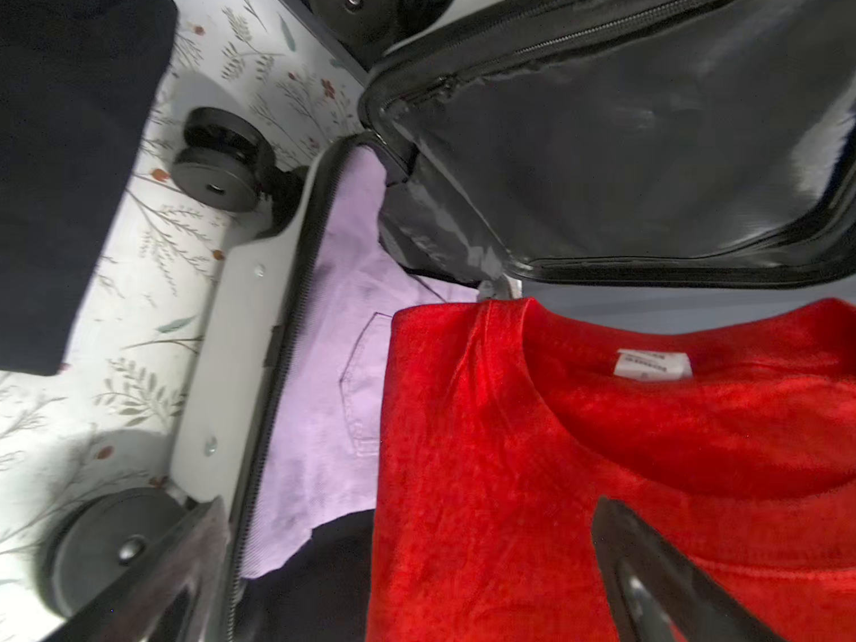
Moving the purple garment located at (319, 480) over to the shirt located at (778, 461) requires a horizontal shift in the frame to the right.
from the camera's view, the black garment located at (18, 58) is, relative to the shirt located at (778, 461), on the left.
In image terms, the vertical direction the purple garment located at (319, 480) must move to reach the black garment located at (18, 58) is up.
